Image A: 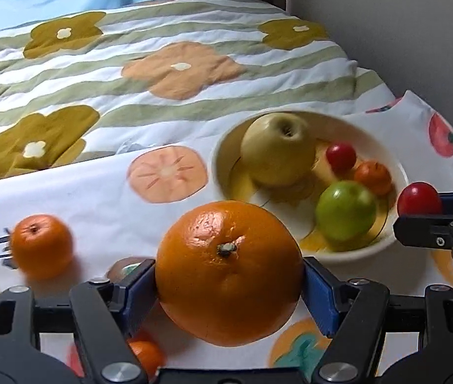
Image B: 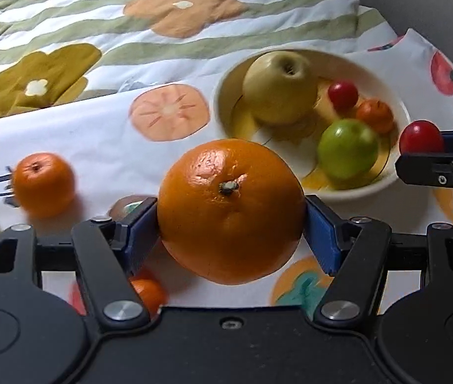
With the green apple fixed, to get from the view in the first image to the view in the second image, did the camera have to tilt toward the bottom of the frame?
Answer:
Yes.
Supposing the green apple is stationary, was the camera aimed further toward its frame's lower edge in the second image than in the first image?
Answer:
Yes.
